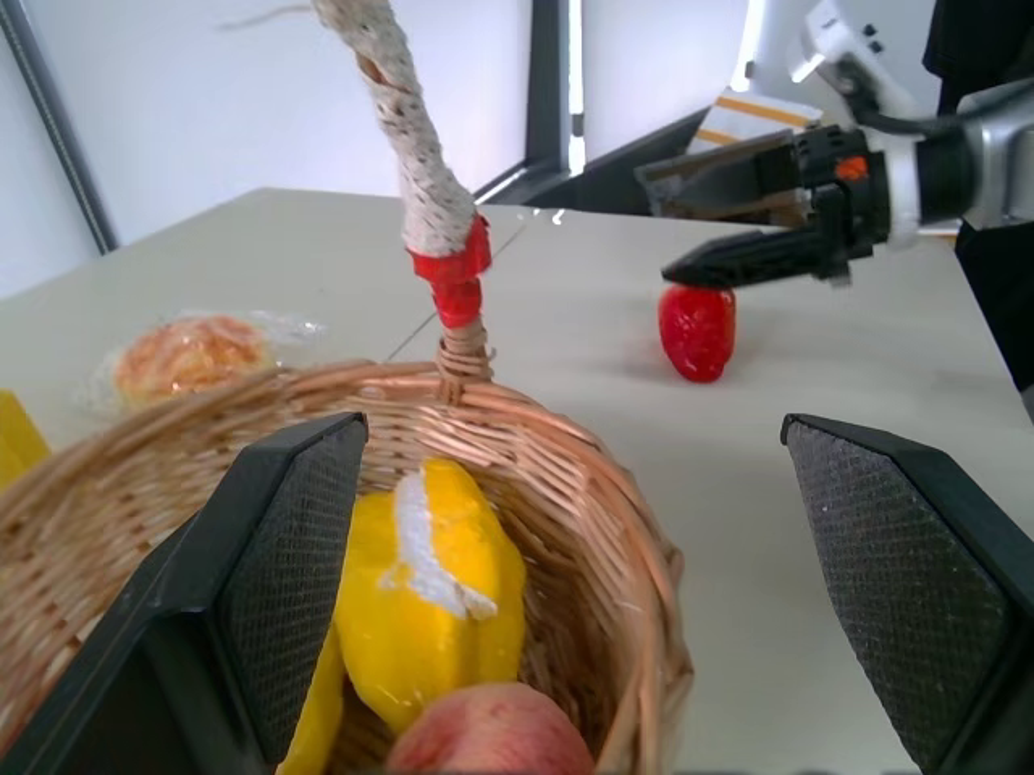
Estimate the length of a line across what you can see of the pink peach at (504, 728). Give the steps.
Actual size ≈ 4.2 cm
Edges: (409, 728), (575, 728)
Size in pixels = 575 - 409 = 166 px
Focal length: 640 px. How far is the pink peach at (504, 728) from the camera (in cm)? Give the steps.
Distance from the camera = focal length * actual size / size in pixels = 640 * 4.2 / 166 = 16.2 cm
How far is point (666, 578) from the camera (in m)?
0.153
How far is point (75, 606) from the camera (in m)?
0.206
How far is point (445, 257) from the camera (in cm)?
18.0
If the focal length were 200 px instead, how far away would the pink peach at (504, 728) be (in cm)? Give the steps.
Distance from the camera = focal length * actual size / size in pixels = 200 * 4.2 / 166 = 5.1 cm
